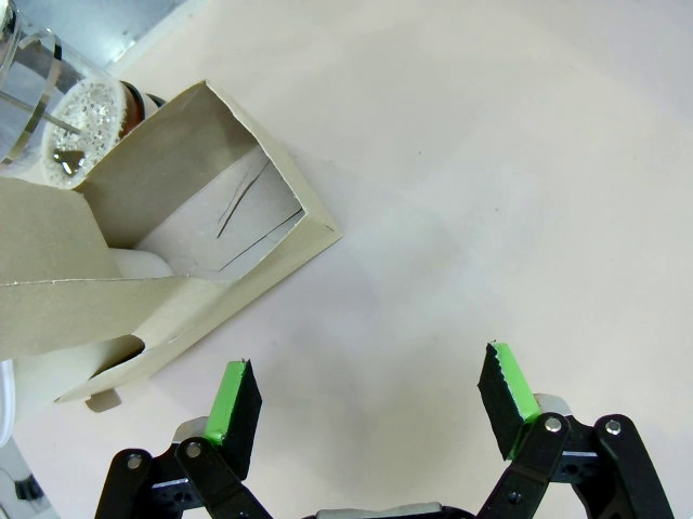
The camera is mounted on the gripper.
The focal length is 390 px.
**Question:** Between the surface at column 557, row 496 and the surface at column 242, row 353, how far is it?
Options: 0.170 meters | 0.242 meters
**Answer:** 0.242 meters

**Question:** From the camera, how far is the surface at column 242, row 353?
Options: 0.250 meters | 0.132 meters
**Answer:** 0.250 meters

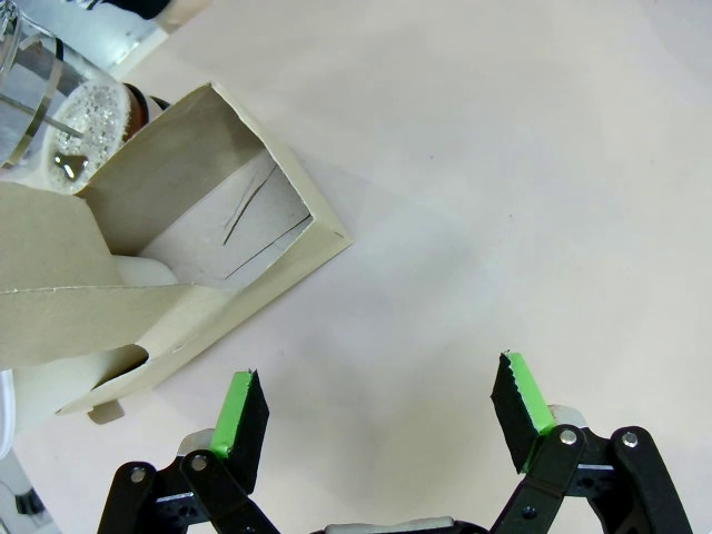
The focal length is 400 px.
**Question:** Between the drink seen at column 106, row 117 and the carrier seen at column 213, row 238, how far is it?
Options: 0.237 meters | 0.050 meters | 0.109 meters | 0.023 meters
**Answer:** 0.109 meters

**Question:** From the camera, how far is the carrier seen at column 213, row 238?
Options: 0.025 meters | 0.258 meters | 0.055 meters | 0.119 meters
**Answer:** 0.258 meters

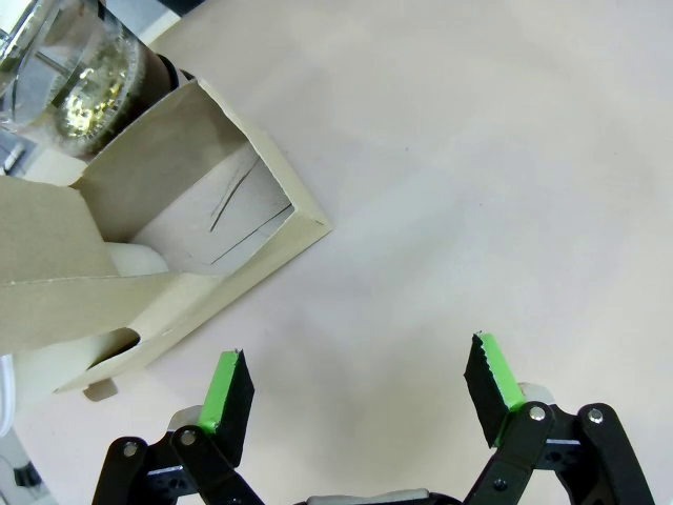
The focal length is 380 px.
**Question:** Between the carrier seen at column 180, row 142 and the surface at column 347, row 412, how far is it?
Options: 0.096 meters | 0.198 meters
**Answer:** 0.198 meters

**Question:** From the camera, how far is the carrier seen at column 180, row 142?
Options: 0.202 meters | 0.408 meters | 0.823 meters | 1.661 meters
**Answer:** 0.202 meters

